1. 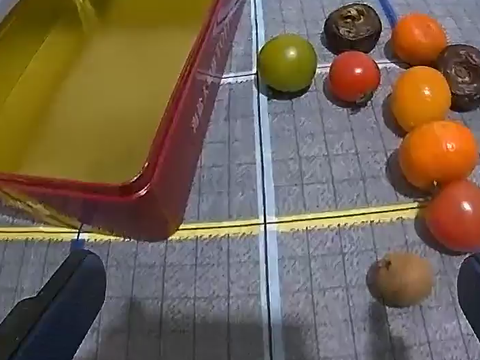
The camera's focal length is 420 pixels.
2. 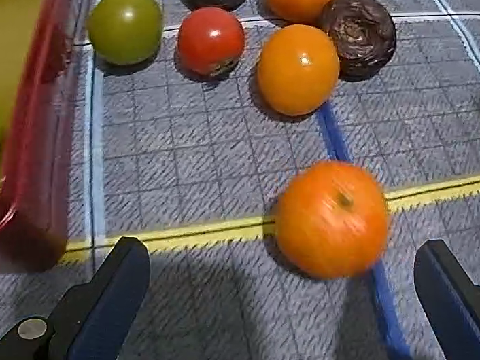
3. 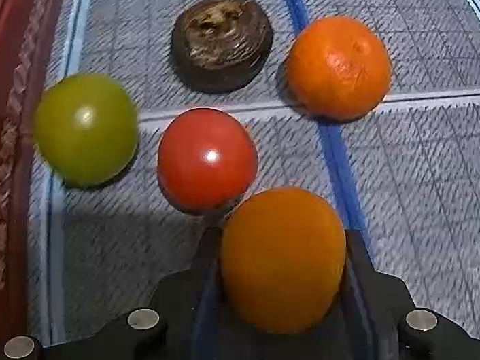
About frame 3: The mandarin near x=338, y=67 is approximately 37 millimetres in width.
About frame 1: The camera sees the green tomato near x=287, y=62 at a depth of 239 millimetres.
